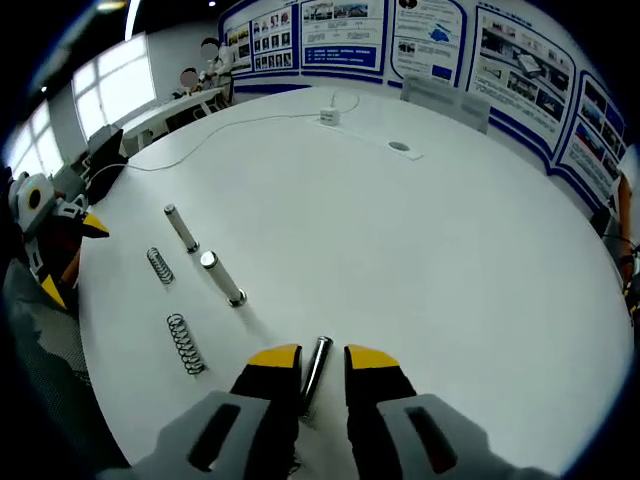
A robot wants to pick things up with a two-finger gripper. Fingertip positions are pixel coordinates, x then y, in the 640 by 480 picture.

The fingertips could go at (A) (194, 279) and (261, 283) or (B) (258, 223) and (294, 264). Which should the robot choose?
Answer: A

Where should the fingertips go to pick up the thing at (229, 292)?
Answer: [[208, 289], [241, 274]]

